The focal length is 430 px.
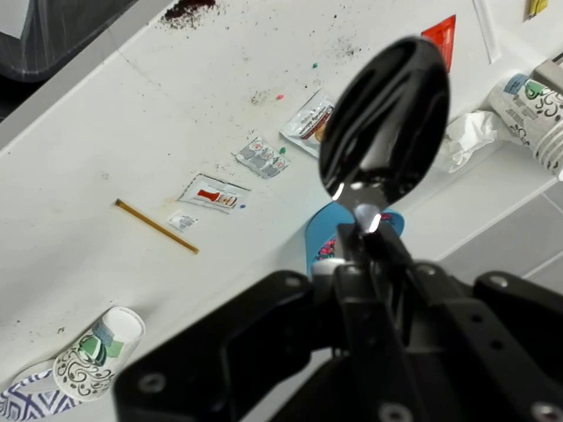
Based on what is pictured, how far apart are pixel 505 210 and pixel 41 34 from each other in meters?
0.80

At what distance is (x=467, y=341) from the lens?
89 millimetres

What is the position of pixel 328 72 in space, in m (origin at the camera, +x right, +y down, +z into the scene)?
(0.051, -0.150, 0.469)

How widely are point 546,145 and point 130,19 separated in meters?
0.52

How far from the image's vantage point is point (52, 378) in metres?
0.62

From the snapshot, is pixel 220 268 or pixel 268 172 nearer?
pixel 268 172

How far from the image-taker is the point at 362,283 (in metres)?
0.12

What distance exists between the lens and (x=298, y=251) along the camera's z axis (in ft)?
2.39

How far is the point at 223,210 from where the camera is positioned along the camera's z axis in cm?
56.0

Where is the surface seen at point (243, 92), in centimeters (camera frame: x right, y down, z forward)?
(-3.8, -12.1, 43.8)

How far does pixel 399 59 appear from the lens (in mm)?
148

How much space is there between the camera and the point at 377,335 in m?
0.09

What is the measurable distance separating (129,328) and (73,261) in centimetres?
14.7

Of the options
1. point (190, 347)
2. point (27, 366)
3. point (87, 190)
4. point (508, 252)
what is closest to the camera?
point (190, 347)

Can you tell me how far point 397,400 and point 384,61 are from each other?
4.56 inches

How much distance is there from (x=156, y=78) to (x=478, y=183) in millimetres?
591

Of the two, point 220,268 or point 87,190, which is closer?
point 87,190

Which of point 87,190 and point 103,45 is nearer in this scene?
point 103,45

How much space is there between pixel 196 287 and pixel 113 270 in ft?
0.48

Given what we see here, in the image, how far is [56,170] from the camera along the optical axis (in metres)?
0.41

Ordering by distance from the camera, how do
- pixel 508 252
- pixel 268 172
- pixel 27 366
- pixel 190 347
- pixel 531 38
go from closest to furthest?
pixel 190 347 → pixel 268 172 → pixel 531 38 → pixel 27 366 → pixel 508 252

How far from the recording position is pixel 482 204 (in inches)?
29.42

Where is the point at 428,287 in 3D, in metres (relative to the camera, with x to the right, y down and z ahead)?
(0.040, 0.021, 0.117)
